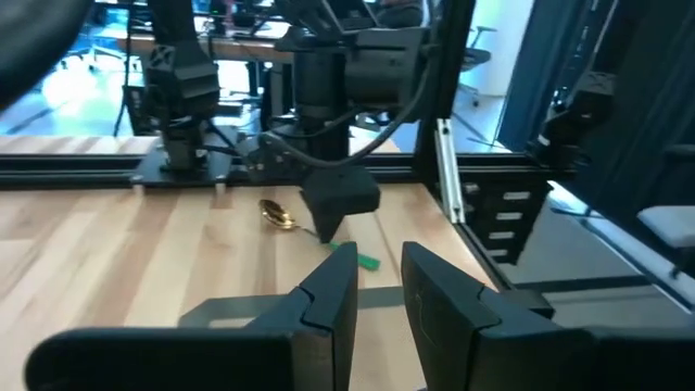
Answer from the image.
how far behind point (161, 128), depth-wise, is point (580, 16)? Tell me briefly.
About 164.2 cm further away.
point (547, 32) further than 400 cm from cam
no
From the camera, how far is point (626, 114)? Tell me briefly.
It's roughly 187.1 cm from the lens.
Along the viewing direction, how far away is point (185, 275)? Tell me briefly.
Depth: 36.6 cm.
